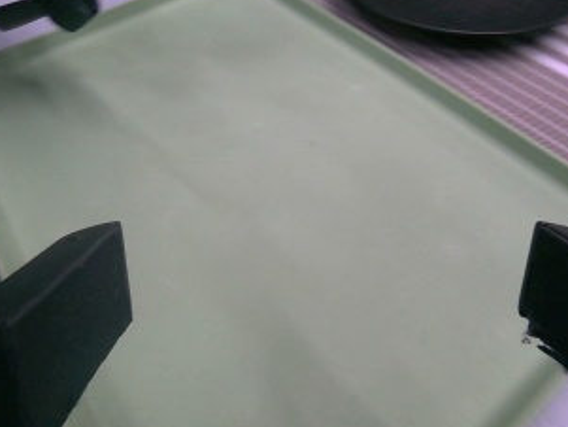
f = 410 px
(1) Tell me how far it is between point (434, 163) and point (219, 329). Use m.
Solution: It's about 0.151 metres.
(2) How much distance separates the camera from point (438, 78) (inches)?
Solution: It's about 11.1 inches away.
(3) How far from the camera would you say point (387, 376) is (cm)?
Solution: Close to 17.3 centimetres.
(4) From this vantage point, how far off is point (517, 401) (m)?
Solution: Its depth is about 0.163 metres.
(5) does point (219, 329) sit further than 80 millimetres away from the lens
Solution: yep
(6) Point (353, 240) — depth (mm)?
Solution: It's roughly 211 millimetres from the lens.
